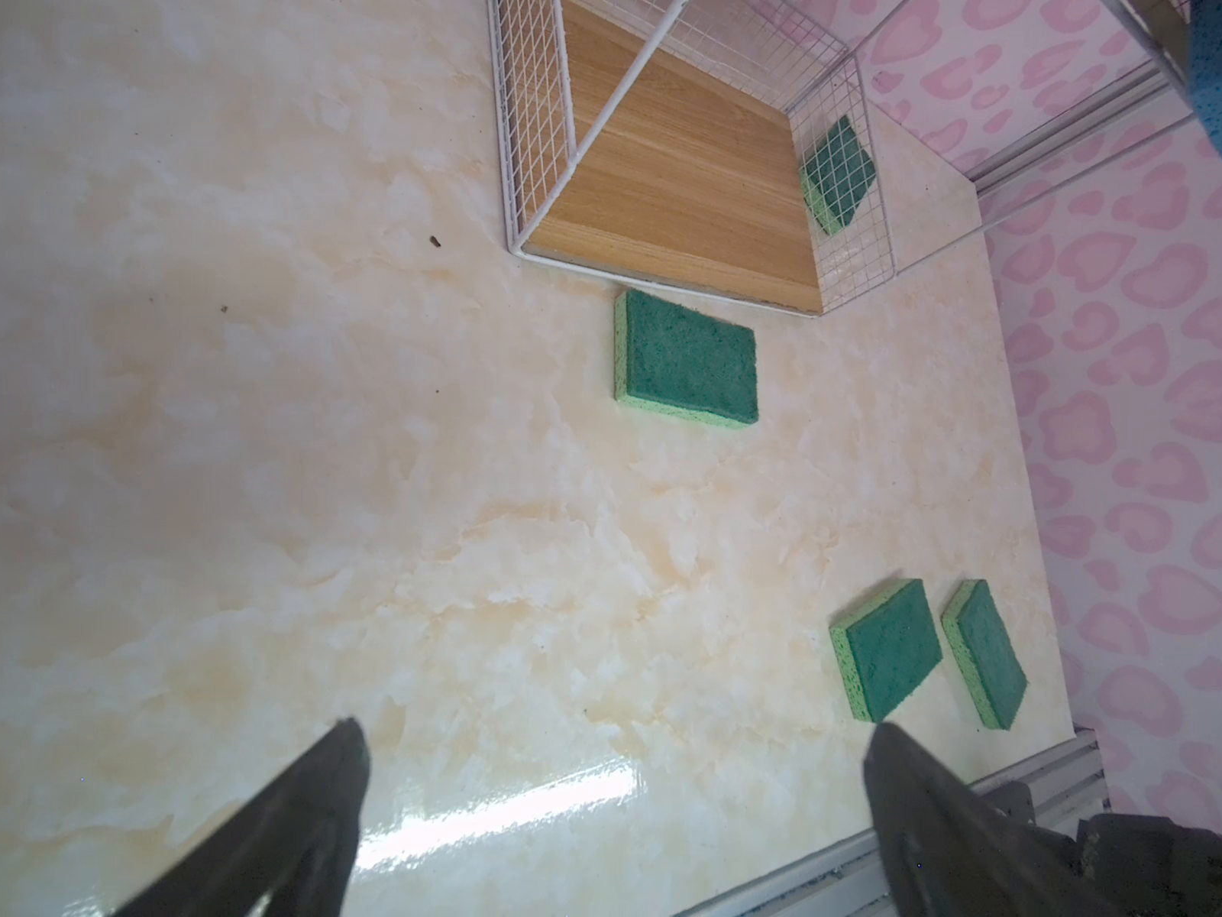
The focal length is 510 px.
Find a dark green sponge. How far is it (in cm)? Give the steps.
Position in the image: (684, 354)
Opposite edges: (671, 414), (699, 313)
Span in the image = sqrt((699 - 671)**2 + (414 - 313)**2) = 105 px
True span ~ 7.6 cm
Distance = focal length * true span / span in the image = 510 * 7.6 / 105 = 36.9 cm
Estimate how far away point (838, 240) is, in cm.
52.2
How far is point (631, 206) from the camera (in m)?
0.358
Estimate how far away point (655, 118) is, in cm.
38.8
